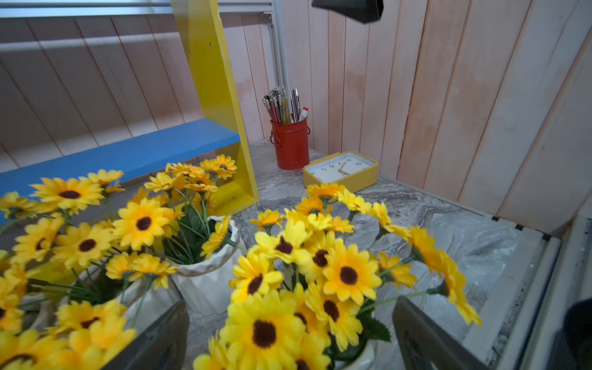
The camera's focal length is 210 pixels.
Along the line the hand is pointing, how far ahead of the fingertips does the blue board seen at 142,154 lie? Answer in centimeters. Roughly is fine. Reply in plain English. Roughly 25 centimetres ahead of the tips.
the sunflower pot seen at 200,279 less than 9 centimetres from the end effector fingertips
Write 1 for yes and 0 for no. 0
Is the yellow-framed clock less than 20 centimetres from the gripper's fingertips? Write 1 for yes and 0 for no. 0
